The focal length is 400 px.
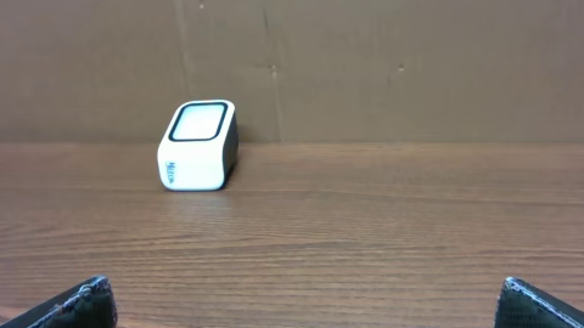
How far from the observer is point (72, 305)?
0.08m

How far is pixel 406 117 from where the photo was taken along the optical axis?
599mm

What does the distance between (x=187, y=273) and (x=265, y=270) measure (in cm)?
7.6

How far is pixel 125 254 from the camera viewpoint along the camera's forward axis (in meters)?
0.42

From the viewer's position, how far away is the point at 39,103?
74.9 centimetres

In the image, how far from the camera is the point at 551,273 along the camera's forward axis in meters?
0.34

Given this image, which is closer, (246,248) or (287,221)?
(246,248)

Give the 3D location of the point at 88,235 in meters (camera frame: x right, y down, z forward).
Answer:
(-0.236, 0.082, 0.465)

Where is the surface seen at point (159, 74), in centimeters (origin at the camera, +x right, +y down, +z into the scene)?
(-22.1, -15.0, 66.3)

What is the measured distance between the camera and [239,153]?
2.078 ft

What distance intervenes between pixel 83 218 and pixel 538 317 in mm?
525

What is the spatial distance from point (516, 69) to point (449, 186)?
0.20m

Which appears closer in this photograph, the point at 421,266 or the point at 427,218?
the point at 421,266

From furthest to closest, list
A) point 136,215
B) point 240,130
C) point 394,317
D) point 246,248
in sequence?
point 240,130, point 136,215, point 246,248, point 394,317

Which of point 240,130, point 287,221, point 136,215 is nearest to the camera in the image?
point 287,221

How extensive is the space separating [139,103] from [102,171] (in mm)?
145

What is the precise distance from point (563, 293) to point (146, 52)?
2.100 ft

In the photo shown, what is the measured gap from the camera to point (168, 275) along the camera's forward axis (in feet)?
1.28

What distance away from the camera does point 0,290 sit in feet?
1.29

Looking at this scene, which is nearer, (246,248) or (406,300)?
(406,300)

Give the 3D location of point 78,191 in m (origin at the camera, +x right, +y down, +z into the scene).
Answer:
(-0.302, 0.038, 0.566)

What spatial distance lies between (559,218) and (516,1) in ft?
0.93

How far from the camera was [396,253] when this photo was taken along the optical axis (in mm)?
387
